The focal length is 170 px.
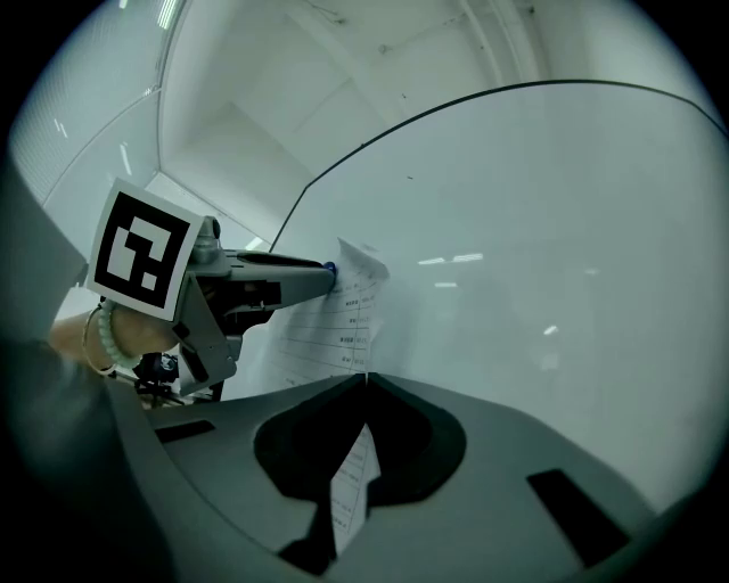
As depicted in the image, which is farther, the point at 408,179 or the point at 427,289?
the point at 408,179

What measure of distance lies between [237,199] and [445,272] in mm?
2838

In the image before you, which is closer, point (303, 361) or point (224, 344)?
point (224, 344)

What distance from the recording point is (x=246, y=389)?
22.6 centimetres

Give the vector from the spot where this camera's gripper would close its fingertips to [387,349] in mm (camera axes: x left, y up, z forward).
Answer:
(-23, 9, 17)

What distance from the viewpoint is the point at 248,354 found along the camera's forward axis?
0.27 metres

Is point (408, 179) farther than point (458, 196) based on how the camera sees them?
Yes

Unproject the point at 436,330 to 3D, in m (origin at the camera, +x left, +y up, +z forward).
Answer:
(-0.043, -0.025, 0.098)

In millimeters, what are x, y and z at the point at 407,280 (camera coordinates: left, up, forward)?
(-31, 7, 127)

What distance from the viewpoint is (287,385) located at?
157 millimetres

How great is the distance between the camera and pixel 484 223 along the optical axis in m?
0.10

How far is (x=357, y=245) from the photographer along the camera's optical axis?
0.19 metres

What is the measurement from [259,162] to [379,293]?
3.12 m

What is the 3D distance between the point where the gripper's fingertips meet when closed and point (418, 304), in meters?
0.06

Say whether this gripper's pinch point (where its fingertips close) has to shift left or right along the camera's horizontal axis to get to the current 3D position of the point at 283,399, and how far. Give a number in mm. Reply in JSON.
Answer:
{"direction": "left", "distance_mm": 31}

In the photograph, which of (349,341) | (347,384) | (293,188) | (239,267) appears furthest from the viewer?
(293,188)

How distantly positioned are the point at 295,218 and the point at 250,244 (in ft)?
7.41

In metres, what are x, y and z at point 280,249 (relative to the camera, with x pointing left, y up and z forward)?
(0.199, 0.094, 0.374)

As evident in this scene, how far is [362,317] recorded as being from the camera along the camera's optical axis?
5.65 inches

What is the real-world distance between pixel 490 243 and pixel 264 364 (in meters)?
0.29

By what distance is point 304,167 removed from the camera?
8.217ft

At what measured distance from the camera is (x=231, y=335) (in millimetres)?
123

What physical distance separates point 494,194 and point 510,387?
134 mm

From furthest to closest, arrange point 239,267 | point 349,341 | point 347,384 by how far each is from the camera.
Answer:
point 349,341 → point 239,267 → point 347,384

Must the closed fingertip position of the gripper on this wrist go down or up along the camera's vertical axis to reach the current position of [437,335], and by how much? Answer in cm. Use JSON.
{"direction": "up", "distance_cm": 2.6}

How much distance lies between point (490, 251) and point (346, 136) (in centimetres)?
276.3

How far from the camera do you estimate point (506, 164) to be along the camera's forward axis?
107 mm
